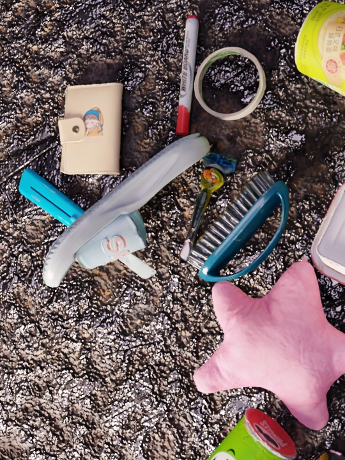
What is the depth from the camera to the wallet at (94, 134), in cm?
74.2
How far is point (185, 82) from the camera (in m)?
0.706
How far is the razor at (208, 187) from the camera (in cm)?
69.7
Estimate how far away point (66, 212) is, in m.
0.730
